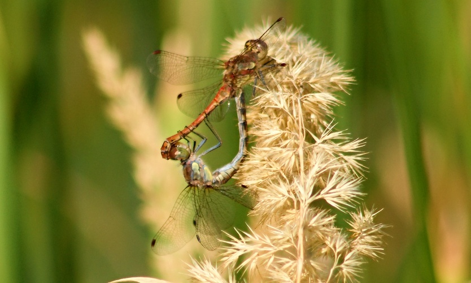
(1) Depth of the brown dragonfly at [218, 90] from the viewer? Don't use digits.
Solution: nineteen centimetres
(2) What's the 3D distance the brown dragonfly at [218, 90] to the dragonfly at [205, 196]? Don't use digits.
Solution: three centimetres
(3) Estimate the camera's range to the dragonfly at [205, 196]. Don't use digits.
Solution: eighteen centimetres
